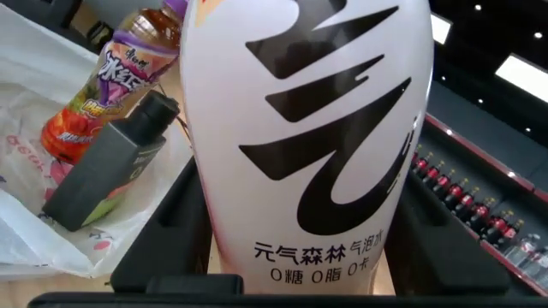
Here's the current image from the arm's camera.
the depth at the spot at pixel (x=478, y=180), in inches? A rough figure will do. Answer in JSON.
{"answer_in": 66}
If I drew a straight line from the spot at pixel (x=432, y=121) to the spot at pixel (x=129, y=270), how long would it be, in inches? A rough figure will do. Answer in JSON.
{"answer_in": 79}
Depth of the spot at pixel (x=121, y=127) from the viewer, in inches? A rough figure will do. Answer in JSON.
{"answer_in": 9}
